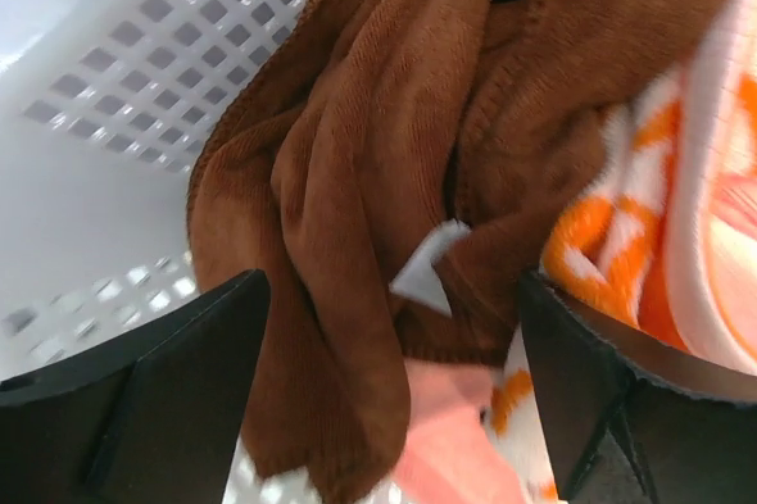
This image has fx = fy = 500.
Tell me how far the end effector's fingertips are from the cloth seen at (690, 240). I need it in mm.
The Euclidean distance from the gripper fingertips to the cloth seen at (690, 240) is 80 mm.
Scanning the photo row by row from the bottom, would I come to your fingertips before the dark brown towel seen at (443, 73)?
Yes.
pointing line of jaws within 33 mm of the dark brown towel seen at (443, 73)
no
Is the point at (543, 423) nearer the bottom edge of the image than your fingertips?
Yes.
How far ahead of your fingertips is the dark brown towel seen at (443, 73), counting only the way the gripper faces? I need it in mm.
Moving straight along its axis, the tool tip reaches the level of the dark brown towel seen at (443, 73) after 35 mm.
